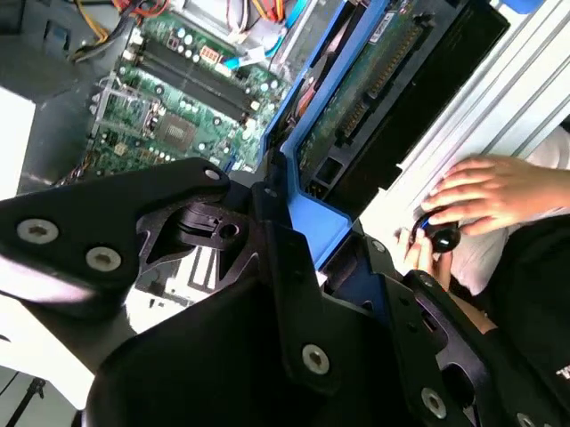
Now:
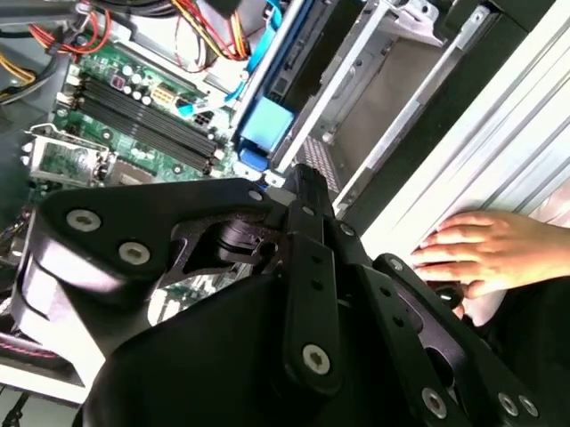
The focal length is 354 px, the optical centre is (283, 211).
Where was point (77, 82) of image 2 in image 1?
[140, 41]
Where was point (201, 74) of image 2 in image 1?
[242, 36]
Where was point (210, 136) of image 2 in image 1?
[247, 91]
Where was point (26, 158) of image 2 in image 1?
[94, 108]
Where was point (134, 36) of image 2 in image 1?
[186, 4]
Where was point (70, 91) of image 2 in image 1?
[134, 49]
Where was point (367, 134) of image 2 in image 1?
hidden
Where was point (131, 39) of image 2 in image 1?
[184, 7]
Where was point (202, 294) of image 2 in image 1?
hidden
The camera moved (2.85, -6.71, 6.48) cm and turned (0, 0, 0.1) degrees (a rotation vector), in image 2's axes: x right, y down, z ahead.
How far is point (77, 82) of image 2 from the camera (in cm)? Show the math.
Same point in image 1: (140, 41)
Lens distortion: small
Corrected for the turn = (140, 41) rotated by (0, 0, -0.1) degrees = (140, 41)
Disparity in x = 140 - 77 = 63 px
Pixels from centre = 140 - 283 = -143 px
Depth = (focal length × move right - pixels from centre × move ahead) / disparity = (354 × 2.85 - (-143) × 6.48) / 63 = (1008.9 - (-926.64)) / 63 = 1935.54 / 63 = 30.7 cm
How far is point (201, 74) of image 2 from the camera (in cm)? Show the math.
Same point in image 1: (242, 36)
Lens distortion: small
Corrected for the turn = (242, 36) rotated by (0, 0, -0.1) degrees = (242, 36)
Disparity in x = 242 - 201 = 41 px
Pixels from centre = 242 - 283 = -41 px
Depth = (focal length × move right - pixels from centre × move ahead) / disparity = (354 × 2.85 - (-41) × 6.48) / 41 = (1008.9 - (-265.68)) / 41 = 1274.58 / 41 = 31.1 cm
